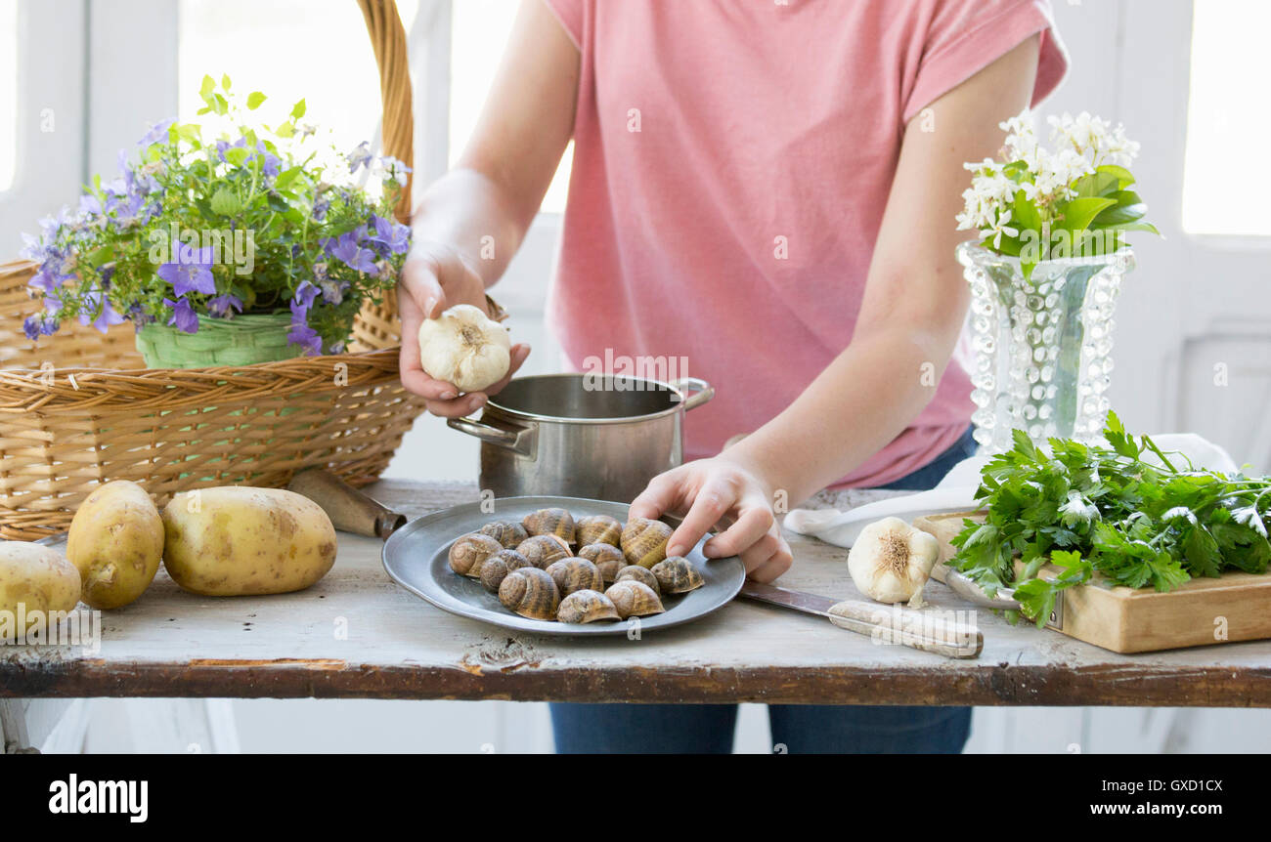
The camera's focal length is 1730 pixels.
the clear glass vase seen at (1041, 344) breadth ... 0.14 m.
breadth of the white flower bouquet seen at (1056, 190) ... 0.14 m.
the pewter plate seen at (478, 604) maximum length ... 0.25 m.
